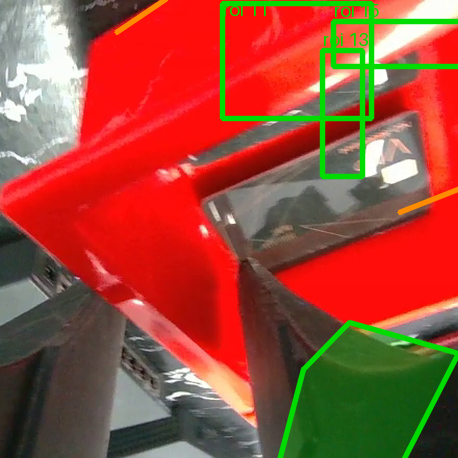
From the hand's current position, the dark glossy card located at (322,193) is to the right.
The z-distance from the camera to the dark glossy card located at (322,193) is 6.9 in.
